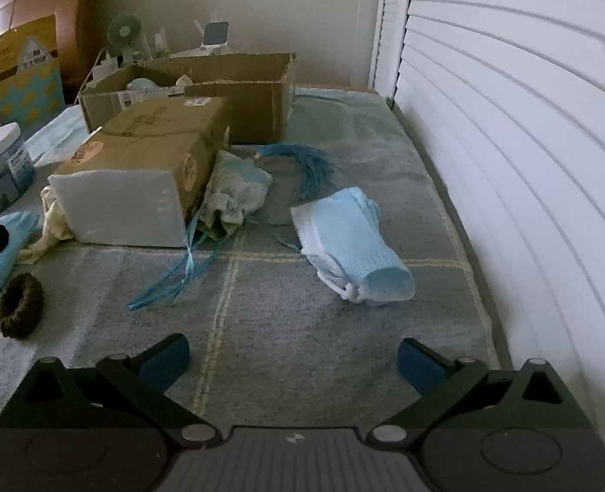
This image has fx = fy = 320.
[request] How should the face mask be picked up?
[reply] Gently, by its ear loops.
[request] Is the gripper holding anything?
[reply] No, it's empty.
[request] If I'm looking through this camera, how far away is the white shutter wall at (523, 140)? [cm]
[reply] 15.8 cm
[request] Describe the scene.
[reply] A black gripper with blue pads is open over a grey cloth with pale stitched lines. On the cloth are a light blue face mask, cardboard boxes, a small cloth pouch and some blue tassels. White slatted panels run along the right side, and a small fan stands in the background.
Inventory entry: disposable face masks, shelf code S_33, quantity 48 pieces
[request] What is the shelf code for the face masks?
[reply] The shelf code is S_33.
